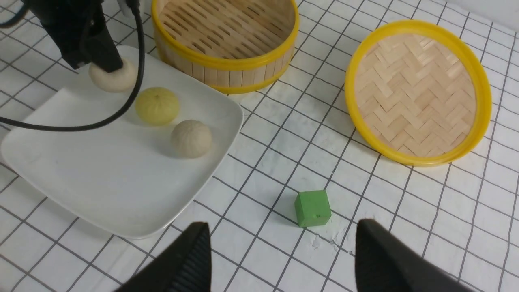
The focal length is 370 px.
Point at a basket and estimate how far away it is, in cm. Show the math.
Location: (226, 39)
Opposite edges: (157, 47), (294, 47)
Size in pixels = 294 − 157 = 137 px
Actual size ≈ 20.3 cm
Depth = focal length × actual size ÷ size in pixels = 370 × 20.3 ÷ 137 = 54.8 cm
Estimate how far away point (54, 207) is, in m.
0.438
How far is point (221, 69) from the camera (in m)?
0.517
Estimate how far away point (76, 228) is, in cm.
42.8
